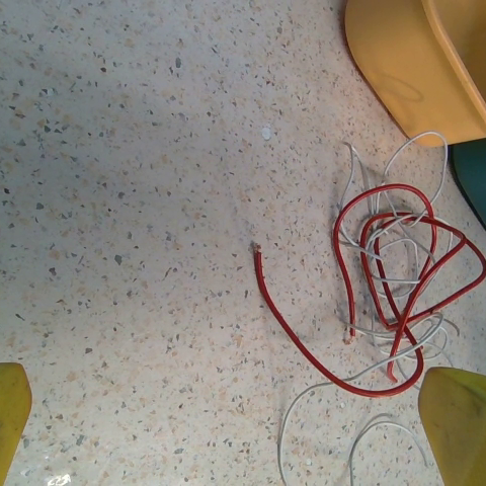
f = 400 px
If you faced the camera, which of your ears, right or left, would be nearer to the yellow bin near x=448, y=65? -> Left.
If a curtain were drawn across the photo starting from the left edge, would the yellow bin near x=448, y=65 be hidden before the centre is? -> No.
